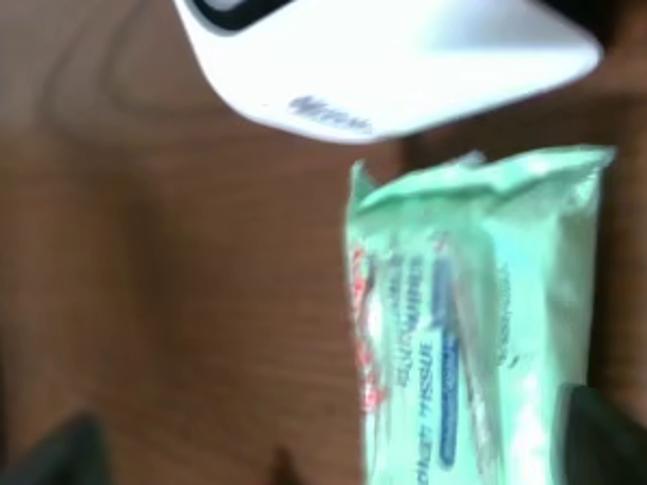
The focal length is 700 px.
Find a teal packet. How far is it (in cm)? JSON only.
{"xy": [472, 234], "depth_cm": 15.5}
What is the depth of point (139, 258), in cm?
34.4
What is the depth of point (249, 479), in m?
0.279
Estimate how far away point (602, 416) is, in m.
0.082
